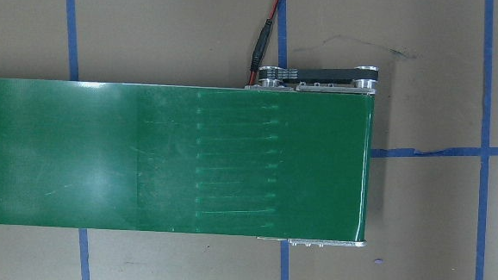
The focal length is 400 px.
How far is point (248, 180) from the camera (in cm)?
40.2
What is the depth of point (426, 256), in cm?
48.3
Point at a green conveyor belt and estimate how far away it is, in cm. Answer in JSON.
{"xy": [87, 154], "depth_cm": 40.2}
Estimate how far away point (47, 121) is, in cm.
39.8
